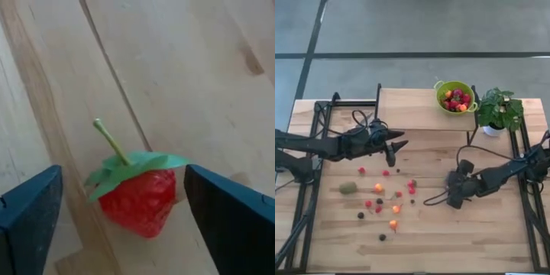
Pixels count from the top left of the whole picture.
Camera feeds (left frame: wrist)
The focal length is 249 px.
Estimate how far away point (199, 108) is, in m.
0.13
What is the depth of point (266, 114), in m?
0.14
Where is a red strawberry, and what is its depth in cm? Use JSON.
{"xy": [139, 200], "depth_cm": 9.4}
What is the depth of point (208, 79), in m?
0.14
